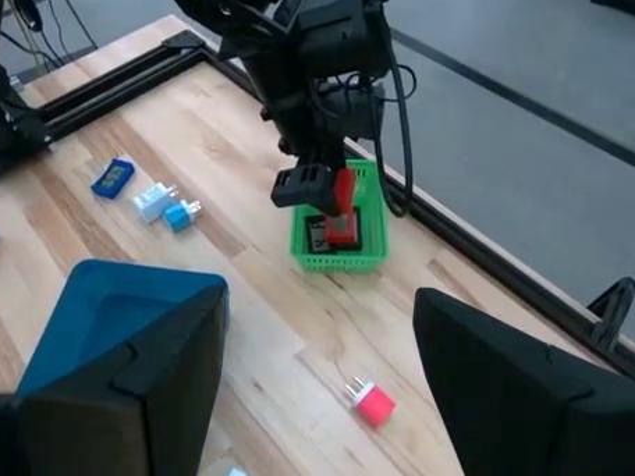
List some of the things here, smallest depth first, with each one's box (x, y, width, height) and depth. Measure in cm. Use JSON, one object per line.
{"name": "red power adapter", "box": [345, 377, 50, 52], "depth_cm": 45.4}
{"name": "white power adapter", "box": [132, 182, 46, 42], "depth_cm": 61.1}
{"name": "green plastic basket", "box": [291, 160, 98, 113], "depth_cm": 63.0}
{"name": "blue box", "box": [91, 159, 44, 40], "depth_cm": 67.2}

